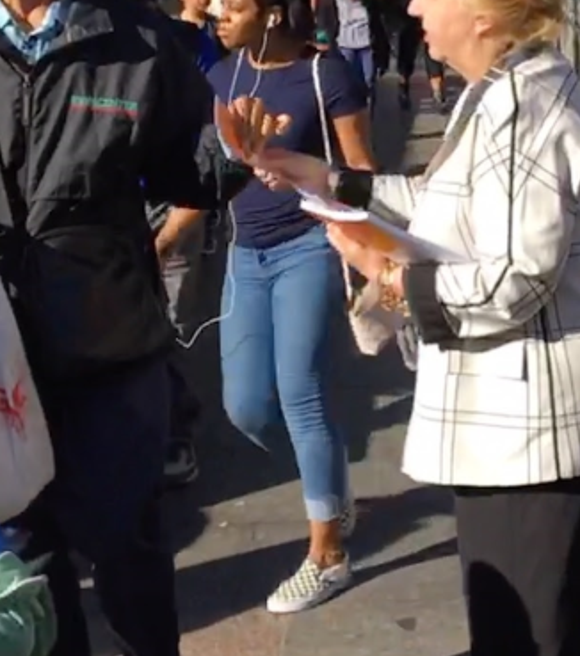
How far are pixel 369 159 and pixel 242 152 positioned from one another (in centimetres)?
178

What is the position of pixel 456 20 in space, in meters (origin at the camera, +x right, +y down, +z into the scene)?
(0.30, -0.55, 2.85)

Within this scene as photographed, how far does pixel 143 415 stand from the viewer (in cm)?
338

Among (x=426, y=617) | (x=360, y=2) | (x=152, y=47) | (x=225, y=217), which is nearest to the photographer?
(x=152, y=47)

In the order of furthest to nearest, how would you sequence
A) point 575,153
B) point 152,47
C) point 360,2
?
point 360,2
point 152,47
point 575,153

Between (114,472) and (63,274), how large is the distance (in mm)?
427

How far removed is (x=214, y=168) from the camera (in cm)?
332

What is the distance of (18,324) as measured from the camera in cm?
323

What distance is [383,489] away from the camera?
18.5 ft

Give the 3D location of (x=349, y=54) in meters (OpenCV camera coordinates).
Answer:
(0.49, -2.24, 13.12)

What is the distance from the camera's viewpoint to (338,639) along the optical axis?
175 inches

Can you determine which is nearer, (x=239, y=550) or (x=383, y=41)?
(x=239, y=550)

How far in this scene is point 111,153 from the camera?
3204 mm

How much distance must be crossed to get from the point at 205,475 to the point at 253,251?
1353mm

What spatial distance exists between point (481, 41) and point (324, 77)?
188 centimetres

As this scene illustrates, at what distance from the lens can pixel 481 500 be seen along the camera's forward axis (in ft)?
10.1

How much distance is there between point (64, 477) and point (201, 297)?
466cm

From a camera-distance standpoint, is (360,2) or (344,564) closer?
(344,564)

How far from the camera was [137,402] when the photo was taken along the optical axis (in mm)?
3375

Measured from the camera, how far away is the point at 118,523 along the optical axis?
11.0ft

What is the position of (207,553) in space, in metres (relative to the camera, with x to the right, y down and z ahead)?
(-0.26, 0.71, 5.14)

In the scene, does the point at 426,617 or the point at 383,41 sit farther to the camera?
the point at 383,41

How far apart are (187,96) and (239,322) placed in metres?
1.55
